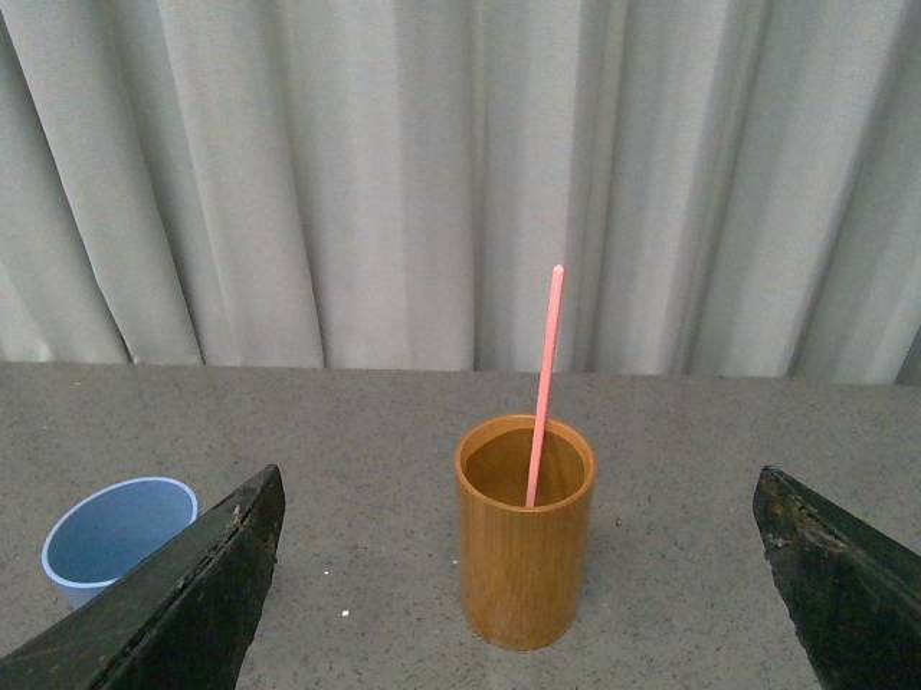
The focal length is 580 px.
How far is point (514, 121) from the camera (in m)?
0.534
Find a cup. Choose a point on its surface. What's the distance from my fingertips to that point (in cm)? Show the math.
Where the fingertips would meet: at (506, 480), depth ≈ 10.0 cm
Cup: at (523, 554), depth ≈ 31.5 cm
Ahead = object depth − fingertip depth = 31.5 − 10.0 = 21.5 cm
Right of the fingertips ≈ 2.6 cm
Down from the fingertips ≈ 8.9 cm
Distance = √(ahead² + right² + down²) = √(21.5² + 2.6² + 8.9²) = 23.4 cm
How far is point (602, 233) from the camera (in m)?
0.616
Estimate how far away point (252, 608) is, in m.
0.088
